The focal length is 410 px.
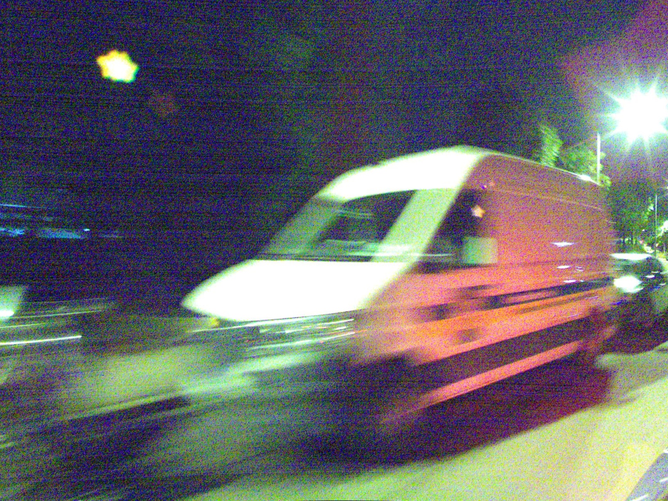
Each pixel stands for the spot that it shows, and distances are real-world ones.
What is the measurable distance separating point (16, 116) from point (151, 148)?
6.05ft

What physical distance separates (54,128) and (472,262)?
6350 mm

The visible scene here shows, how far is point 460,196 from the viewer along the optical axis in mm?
3833

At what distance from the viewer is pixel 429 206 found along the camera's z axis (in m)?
3.43

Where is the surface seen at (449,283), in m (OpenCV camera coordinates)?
(0.97, 0.26, 3.42)

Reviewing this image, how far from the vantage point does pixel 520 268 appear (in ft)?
13.4

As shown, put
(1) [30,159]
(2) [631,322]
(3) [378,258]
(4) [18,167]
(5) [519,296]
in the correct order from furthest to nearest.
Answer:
(2) [631,322] → (1) [30,159] → (4) [18,167] → (5) [519,296] → (3) [378,258]

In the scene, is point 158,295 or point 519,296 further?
point 158,295

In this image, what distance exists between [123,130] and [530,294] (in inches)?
238

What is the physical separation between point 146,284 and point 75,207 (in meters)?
3.25

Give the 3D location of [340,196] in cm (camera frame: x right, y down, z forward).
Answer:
(8, -56, 447)

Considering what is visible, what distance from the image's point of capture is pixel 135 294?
868 cm

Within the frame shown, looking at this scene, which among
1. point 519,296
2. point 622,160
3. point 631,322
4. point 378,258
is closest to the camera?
point 378,258

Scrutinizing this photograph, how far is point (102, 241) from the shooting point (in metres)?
7.05

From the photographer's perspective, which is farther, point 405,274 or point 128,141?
point 128,141

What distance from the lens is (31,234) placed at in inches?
704

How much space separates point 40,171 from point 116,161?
1.14 m

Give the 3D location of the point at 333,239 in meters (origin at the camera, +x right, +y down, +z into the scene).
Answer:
(0.00, -0.10, 4.16)

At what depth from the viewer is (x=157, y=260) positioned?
24.0 feet

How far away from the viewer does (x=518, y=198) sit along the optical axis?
428cm

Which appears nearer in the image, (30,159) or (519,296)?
(519,296)

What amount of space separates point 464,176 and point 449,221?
69 centimetres

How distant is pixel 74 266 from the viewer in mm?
17792
